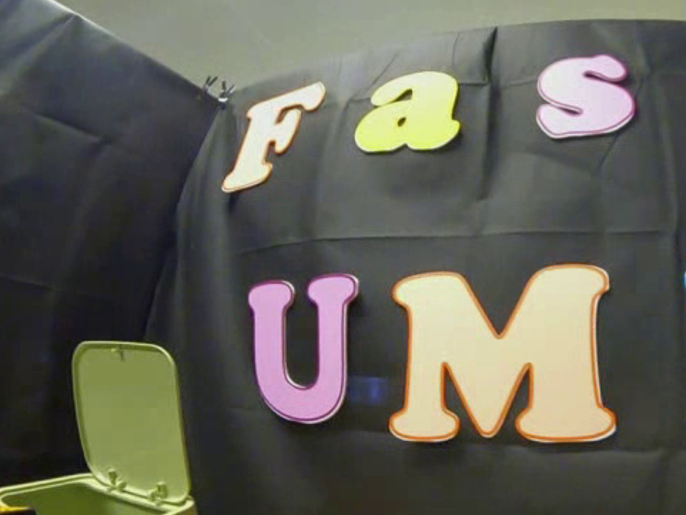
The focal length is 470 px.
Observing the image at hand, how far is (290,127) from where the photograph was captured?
3.849 feet

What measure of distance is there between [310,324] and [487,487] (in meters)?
0.467

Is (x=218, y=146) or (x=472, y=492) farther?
(x=218, y=146)

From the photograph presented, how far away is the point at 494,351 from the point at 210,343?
26.59 inches

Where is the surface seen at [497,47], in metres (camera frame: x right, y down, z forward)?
(0.291, -0.569, 0.962)

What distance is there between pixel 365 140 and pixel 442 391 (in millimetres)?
614

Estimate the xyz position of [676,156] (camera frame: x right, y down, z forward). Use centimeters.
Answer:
(52.0, -23.0, 63.1)

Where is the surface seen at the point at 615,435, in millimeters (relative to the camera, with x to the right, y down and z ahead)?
(367, 270, 517)

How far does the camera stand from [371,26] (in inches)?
68.74

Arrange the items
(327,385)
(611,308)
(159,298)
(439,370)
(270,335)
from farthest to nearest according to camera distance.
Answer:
(159,298) > (270,335) > (327,385) > (439,370) > (611,308)

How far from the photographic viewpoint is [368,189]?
37.28 inches

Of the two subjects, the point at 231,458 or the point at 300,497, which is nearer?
the point at 300,497

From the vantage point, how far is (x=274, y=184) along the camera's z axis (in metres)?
1.125

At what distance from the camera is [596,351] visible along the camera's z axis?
22.92 inches

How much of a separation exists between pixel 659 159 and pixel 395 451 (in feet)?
2.342

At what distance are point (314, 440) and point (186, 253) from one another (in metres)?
0.707

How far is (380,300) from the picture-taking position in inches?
32.44

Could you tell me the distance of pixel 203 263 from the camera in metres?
1.184

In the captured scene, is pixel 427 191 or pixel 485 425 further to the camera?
pixel 427 191

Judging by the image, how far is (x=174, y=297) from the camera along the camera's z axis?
1.226 metres

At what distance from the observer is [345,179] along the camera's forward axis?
3.261 ft

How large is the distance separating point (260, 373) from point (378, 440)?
30.7cm

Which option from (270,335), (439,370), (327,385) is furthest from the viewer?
(270,335)
